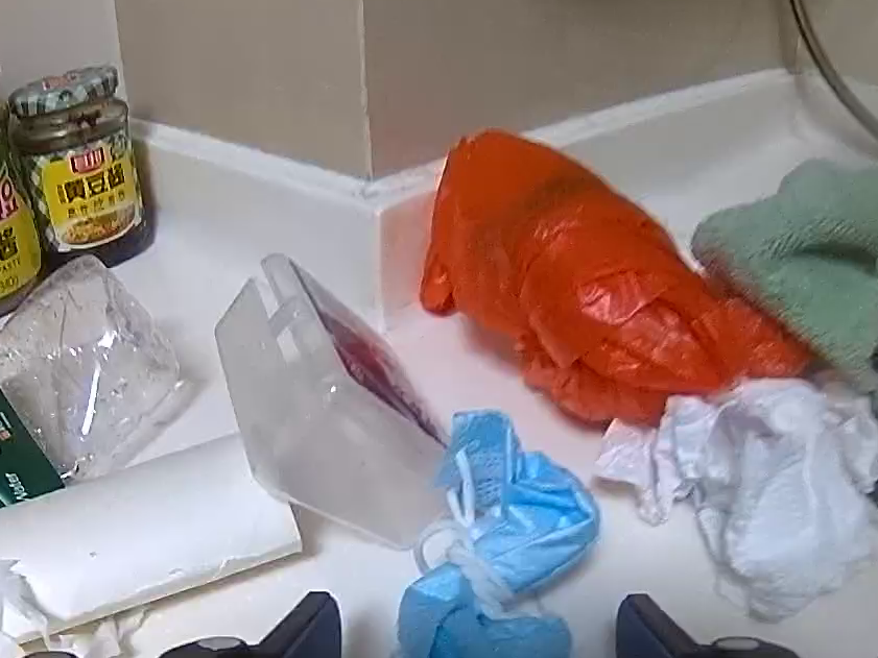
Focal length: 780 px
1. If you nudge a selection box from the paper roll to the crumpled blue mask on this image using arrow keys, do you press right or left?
right
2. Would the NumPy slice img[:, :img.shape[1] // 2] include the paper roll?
yes
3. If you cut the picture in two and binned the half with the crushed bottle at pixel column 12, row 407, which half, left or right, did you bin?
left
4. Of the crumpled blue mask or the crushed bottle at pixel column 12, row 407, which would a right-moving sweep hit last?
the crumpled blue mask
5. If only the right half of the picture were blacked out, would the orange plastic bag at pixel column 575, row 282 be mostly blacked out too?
yes
